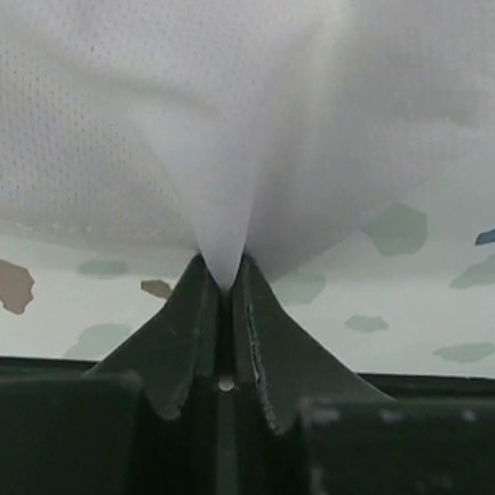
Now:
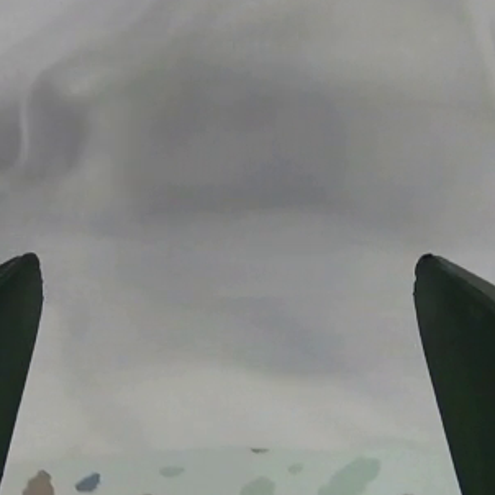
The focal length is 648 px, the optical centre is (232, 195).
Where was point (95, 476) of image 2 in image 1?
out of view
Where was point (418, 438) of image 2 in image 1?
out of view
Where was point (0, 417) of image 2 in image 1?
on the gripper
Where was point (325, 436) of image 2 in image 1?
out of view
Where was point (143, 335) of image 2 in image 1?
out of view
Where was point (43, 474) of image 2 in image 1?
out of view
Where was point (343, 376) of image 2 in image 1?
out of view
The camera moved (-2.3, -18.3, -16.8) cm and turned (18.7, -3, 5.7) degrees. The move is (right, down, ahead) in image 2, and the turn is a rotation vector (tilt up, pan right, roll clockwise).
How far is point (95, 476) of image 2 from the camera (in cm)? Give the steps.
Match in image 1: out of view, so can't triangulate
Depth by eye ≈ 23.7 cm
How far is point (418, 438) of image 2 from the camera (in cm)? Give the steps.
Match in image 1: out of view, so can't triangulate
Depth by eye ≈ 23.8 cm
